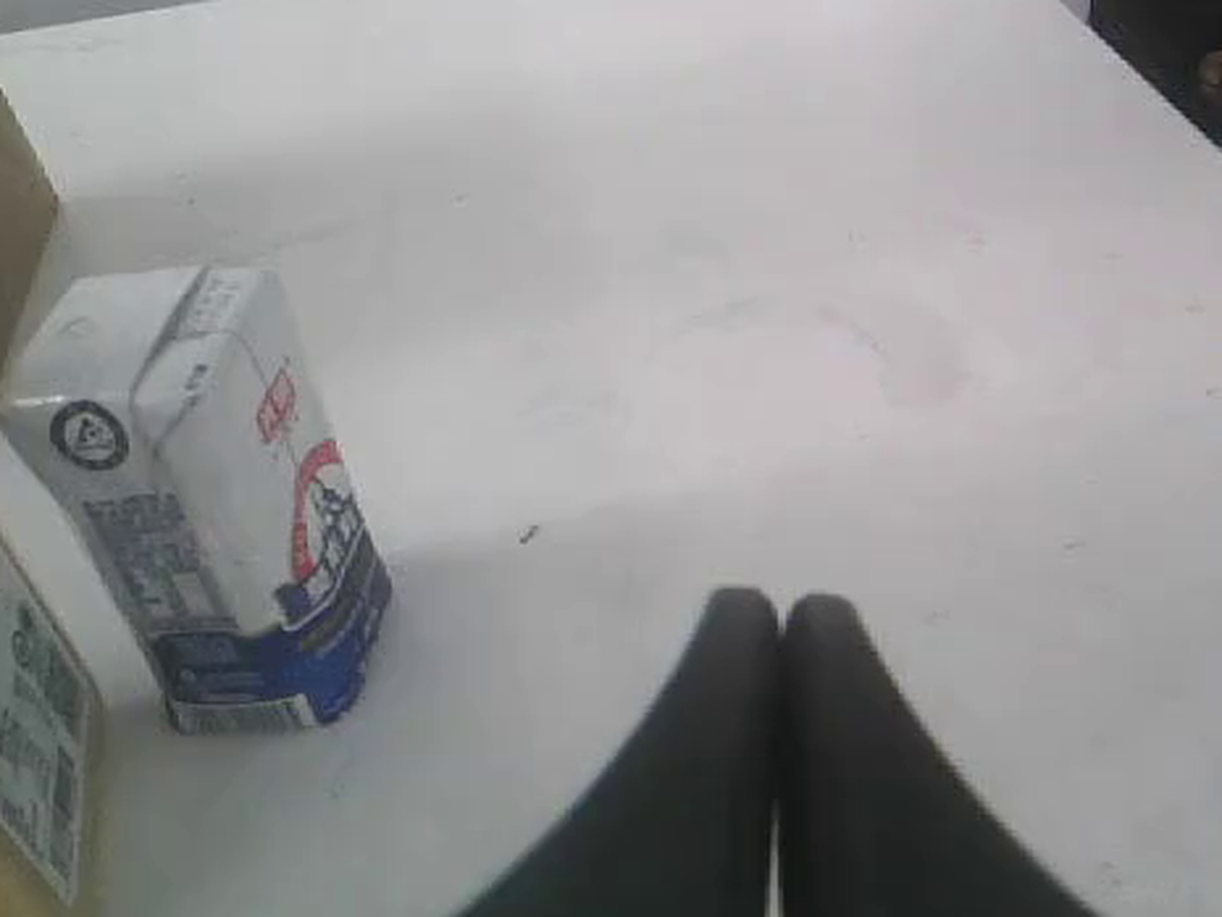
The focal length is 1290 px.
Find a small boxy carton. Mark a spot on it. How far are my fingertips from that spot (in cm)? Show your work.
Where the fingertips would meet: at (777, 686), depth ~ 12.0 cm
Small boxy carton: at (211, 492), depth ~ 26.5 cm
Forward = object depth - fingertip depth = 26.5 - 12.0 = 14.5 cm
Right of the fingertips ~ -11.6 cm
Down from the fingertips ~ -0.1 cm
Total distance = sqrt(forward**2 + right**2 + down**2) = sqrt(14.5**2 + (-11.6)**2 + (-0.1)**2) = 18.6 cm
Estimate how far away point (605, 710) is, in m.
0.302
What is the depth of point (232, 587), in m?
0.280
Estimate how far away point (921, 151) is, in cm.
49.4
